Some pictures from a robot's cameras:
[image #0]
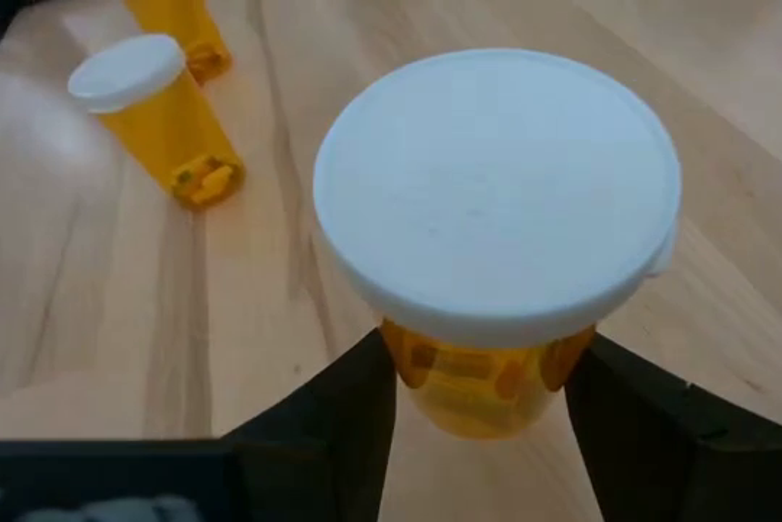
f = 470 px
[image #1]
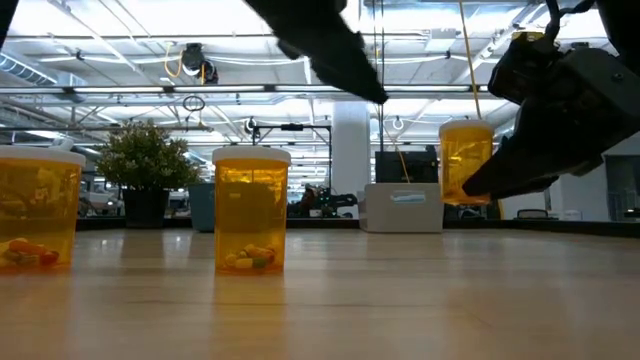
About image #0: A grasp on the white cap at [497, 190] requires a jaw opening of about 4 cm.
